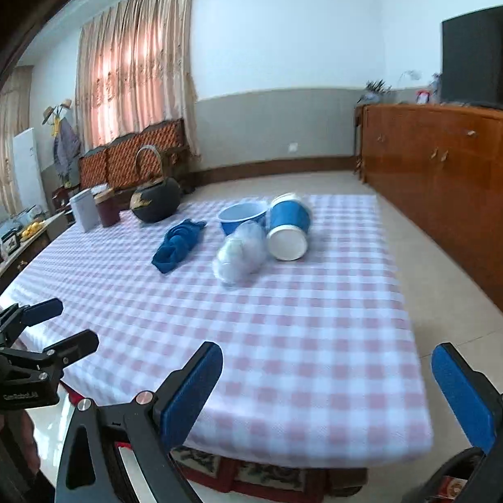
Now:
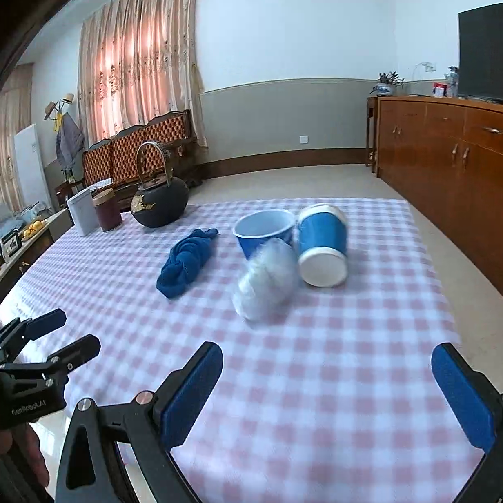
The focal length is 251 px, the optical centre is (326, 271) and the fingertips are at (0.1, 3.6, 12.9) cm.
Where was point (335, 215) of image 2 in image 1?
[299, 202]
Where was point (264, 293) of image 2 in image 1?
[237, 261]
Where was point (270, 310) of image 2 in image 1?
[242, 275]
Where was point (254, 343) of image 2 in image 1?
[227, 300]
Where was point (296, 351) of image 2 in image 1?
[260, 305]
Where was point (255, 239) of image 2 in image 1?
[234, 223]
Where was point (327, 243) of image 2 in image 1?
[290, 222]
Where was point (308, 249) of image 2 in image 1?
[275, 227]
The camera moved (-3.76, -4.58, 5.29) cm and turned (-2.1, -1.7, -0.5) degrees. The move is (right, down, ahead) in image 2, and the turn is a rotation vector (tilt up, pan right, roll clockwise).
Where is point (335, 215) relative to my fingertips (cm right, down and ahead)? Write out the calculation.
Match in image 1: (299, 202)
Lens distortion: small
With the camera's turn undone = (299, 202) rotated by (2.1, 1.7, 0.5) degrees = (307, 192)
Parallax in x = 307 - 335 = -28 px
Pixels from centre = 307 - 326 = -19 px
Depth = (focal length * move right - pixels from centre * move ahead) / parallax = (251 * (-3.76) - (-19) * 5.29) / (-28) = (-943.76 - (-100.51)) / (-28) = -843.25 / (-28) = 30.1 cm
Right of the camera = (x - centre x) * depth / focal length = (335 - 326) * 30.1 / 251 = 1.1 cm
Down from the camera = (y - centre y) * depth / focal length = (215 - 271) * 30.1 / 251 = -6.7 cm
From the fingertips = (right, down, depth) - fingertips = (1.1, -6.7, 30.1) - (0.1, 3.6, 12.9) = (1.0, -10.3, 17.2) cm
Between the fingers? no
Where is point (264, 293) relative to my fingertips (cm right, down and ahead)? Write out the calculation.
Match in image 1: (237, 261)
Lens distortion: small
With the camera's turn undone = (237, 261) rotated by (2.1, 1.7, 0.5) degrees = (245, 251)
Parallax in y = 251 - 293 = -42 px
Pixels from centre = 251 - 271 = -20 px
Depth = (focal length * move down - pixels from centre * move ahead) / parallax = (251 * (-4.58) - (-20) * 5.29) / (-42) = (-1149.58 - (-105.8)) / (-42) = -1043.78 / (-42) = 24.9 cm
Right of the camera ~ -6.3 cm
Down from the camera ~ 2.3 cm
From the fingertips = (right, down, depth) - fingertips = (-6.3, 2.3, 24.9) - (0.1, 3.6, 12.9) = (-6.4, -1.3, 12.0) cm
Between the fingers? no
